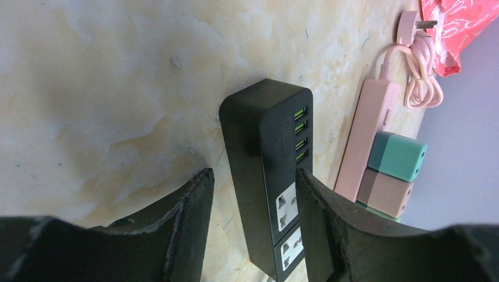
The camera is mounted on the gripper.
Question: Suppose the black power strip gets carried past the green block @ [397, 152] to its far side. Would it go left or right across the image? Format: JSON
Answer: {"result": "right"}

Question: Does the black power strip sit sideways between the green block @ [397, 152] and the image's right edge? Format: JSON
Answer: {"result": "no"}

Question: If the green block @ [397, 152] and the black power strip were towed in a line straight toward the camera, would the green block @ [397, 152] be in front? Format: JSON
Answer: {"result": "no"}

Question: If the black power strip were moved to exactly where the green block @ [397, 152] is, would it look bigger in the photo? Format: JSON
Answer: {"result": "no"}

